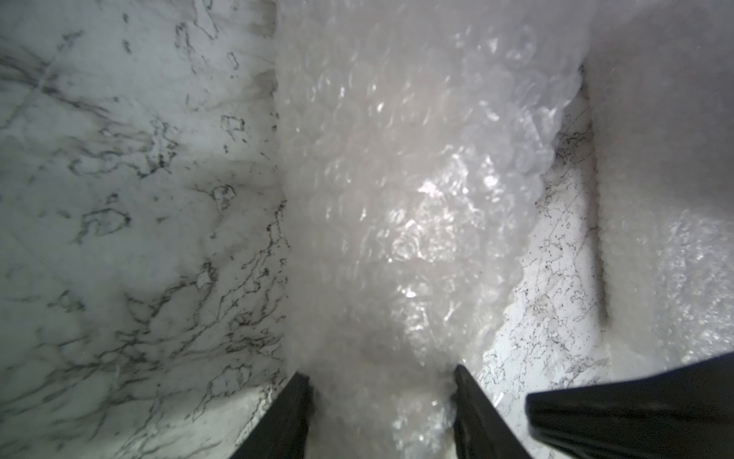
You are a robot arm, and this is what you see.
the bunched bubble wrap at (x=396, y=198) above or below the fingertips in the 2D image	above
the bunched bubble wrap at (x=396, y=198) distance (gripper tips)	7 centimetres
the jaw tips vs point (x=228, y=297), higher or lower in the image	lower
